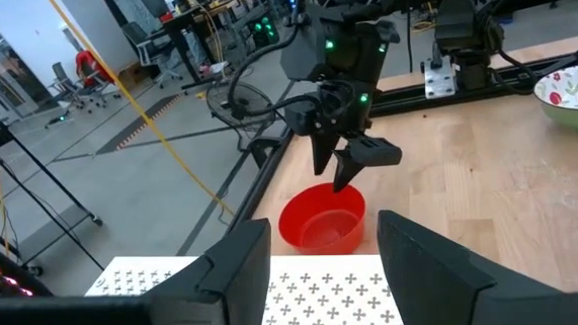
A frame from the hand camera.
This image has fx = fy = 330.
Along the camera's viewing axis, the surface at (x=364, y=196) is 495 millimetres out.
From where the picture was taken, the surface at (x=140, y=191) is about 2771 millimetres away.
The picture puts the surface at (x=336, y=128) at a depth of 401 millimetres.
